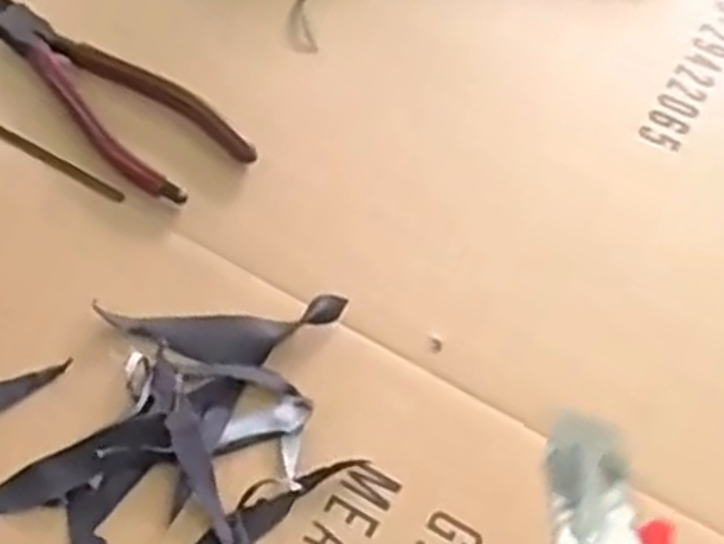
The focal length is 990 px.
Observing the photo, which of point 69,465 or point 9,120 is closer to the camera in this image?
point 69,465

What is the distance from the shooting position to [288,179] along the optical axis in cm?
44.6

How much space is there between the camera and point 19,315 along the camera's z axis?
37.1 centimetres

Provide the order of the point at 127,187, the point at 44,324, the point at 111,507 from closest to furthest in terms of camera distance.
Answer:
the point at 111,507, the point at 44,324, the point at 127,187

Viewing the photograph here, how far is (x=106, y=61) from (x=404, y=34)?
0.489 feet

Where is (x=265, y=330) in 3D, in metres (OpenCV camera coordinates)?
(-0.039, 0.023, 0.390)

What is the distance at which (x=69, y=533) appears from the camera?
32.4 centimetres

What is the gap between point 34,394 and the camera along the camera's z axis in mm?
354

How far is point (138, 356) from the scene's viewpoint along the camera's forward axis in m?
0.360

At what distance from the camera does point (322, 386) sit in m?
0.380

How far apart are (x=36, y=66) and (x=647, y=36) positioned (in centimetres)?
30.7

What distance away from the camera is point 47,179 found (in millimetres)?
420

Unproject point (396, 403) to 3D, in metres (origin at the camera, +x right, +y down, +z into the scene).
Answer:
(0.013, 0.051, 0.388)

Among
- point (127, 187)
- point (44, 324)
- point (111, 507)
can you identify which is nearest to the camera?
point (111, 507)

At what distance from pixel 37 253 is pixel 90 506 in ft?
0.376

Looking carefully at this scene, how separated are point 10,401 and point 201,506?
0.084 meters

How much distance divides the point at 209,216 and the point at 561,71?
20.0 centimetres

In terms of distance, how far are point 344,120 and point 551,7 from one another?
0.477ft

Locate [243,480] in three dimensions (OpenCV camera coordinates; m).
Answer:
(-0.042, 0.075, 0.347)

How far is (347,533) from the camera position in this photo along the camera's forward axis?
1.136 ft

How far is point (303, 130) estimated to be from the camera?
1.526 feet

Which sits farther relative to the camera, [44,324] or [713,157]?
[713,157]

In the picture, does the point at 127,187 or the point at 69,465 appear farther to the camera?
the point at 127,187
